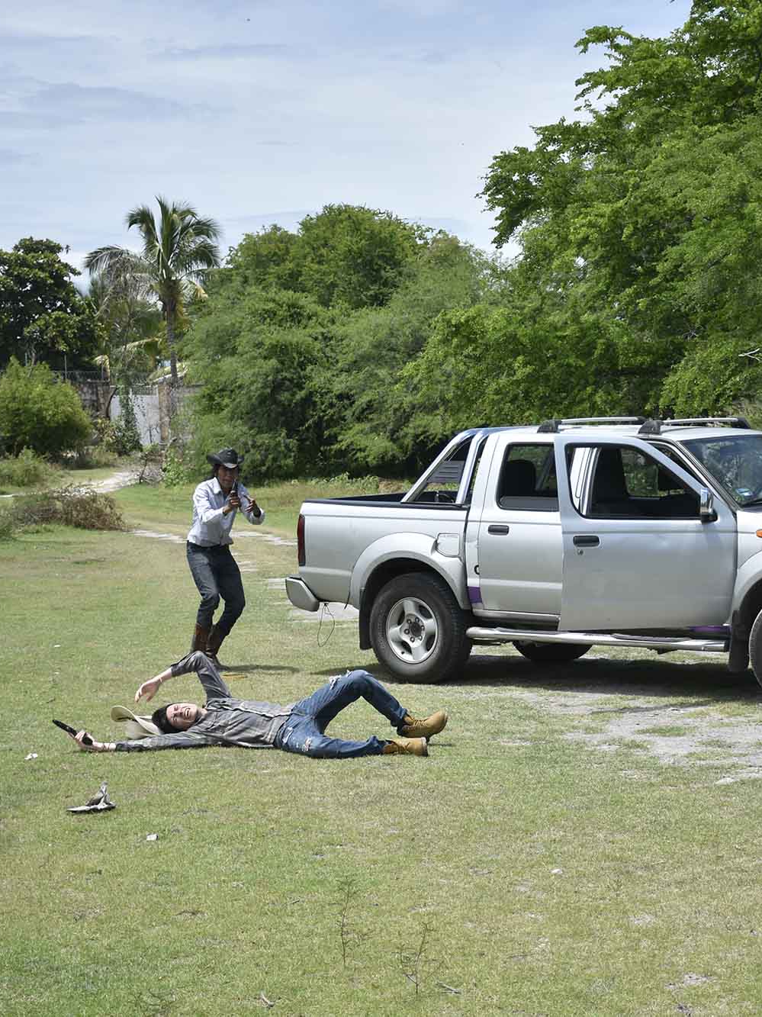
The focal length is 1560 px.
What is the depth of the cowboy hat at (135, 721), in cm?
945.3
